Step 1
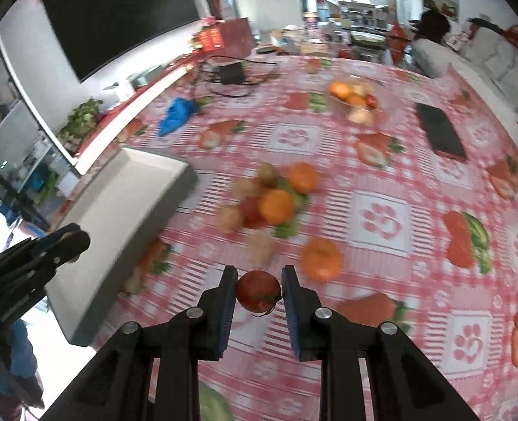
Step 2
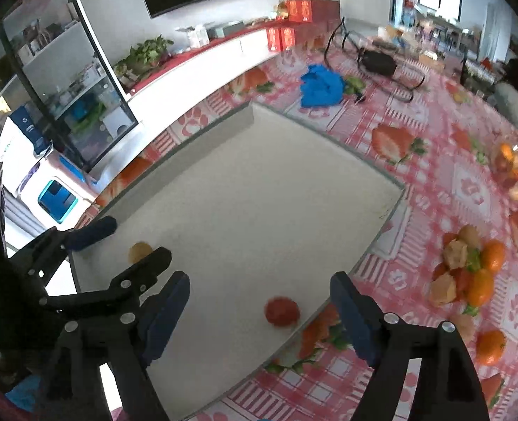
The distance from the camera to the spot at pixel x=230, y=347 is 143 mm.
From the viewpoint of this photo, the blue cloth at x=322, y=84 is 301 mm away.
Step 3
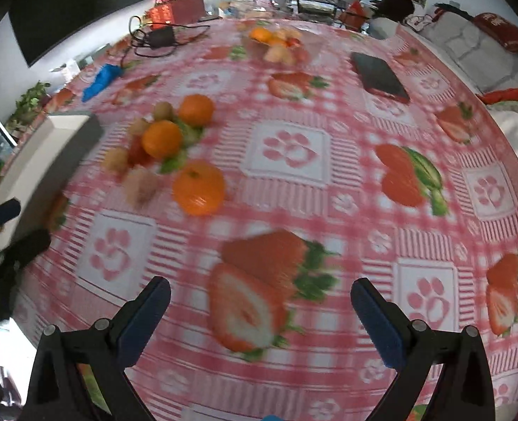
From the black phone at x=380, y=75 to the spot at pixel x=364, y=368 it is 374 mm.
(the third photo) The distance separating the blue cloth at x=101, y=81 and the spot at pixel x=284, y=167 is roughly 423 mm.
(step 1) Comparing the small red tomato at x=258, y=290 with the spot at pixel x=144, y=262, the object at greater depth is the spot at pixel x=144, y=262.
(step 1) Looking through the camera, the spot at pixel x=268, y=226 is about 229 mm away.
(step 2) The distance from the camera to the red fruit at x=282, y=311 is 140 mm.
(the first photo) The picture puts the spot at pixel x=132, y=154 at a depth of 349 mm.
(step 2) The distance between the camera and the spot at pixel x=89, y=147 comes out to 1078 mm.
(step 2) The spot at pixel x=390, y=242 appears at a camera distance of 171 mm.
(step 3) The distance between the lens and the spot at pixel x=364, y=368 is 100 mm.
